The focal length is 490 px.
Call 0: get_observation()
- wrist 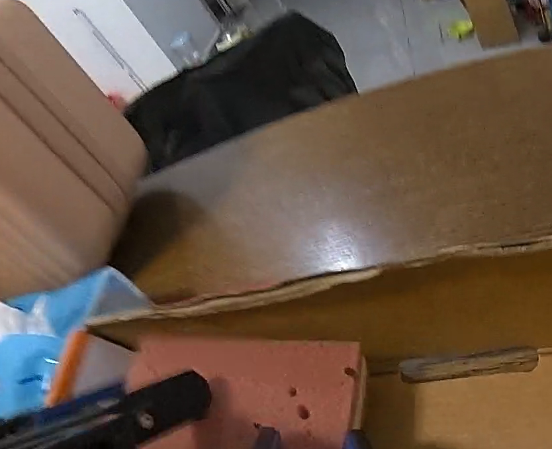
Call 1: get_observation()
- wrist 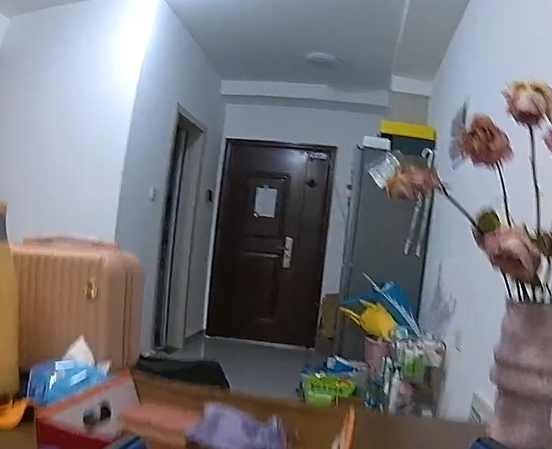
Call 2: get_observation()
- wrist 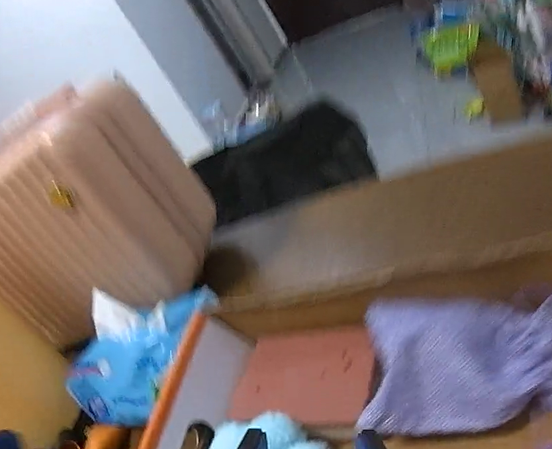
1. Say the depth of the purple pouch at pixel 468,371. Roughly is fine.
~23 cm
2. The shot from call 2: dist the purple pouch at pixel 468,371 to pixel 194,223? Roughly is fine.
~33 cm
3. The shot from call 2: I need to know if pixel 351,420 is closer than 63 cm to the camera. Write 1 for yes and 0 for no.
1
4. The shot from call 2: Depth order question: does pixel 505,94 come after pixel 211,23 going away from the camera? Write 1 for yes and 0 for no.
0
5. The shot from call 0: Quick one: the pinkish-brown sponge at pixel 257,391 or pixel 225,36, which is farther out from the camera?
pixel 225,36
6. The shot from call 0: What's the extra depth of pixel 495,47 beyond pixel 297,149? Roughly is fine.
~129 cm
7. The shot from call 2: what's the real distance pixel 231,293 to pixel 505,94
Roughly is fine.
~169 cm
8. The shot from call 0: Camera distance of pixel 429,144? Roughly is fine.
~28 cm
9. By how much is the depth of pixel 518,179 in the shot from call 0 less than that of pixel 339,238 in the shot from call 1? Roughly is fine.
469 cm
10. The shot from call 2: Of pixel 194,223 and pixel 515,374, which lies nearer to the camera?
pixel 515,374
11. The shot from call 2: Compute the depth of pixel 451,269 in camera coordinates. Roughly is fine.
~27 cm
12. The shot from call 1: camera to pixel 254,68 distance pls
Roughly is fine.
~450 cm
